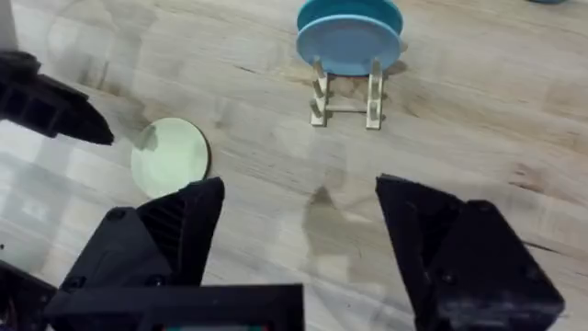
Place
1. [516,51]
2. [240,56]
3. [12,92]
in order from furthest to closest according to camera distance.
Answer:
1. [240,56]
2. [516,51]
3. [12,92]

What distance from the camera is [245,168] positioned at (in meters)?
0.445

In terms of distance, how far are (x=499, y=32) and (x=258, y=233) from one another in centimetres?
38.4

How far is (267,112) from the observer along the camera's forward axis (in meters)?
0.447

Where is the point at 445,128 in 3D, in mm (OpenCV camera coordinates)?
(176, -39, 403)

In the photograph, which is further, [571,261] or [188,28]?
[188,28]

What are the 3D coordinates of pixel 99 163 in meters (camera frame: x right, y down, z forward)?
(-0.289, 0.004, 0.488)

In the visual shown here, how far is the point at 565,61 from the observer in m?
0.385

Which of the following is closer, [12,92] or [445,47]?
[12,92]

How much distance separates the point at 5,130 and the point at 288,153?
45.7 centimetres

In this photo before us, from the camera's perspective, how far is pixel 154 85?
48.4 centimetres

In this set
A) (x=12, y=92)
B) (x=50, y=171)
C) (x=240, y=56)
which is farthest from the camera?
(x=50, y=171)

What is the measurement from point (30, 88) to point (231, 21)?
25.3 centimetres

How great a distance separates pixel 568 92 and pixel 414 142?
0.177m

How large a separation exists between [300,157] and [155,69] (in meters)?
0.251

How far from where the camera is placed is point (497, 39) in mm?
401

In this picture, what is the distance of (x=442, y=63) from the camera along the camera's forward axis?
1.348ft

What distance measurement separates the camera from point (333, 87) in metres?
0.432

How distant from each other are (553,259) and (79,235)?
60.6cm

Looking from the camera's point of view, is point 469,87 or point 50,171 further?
point 50,171

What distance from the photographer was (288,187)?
43.2 cm

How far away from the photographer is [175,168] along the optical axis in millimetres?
461

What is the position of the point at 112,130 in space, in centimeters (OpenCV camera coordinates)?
(-27.0, -4.5, 49.0)
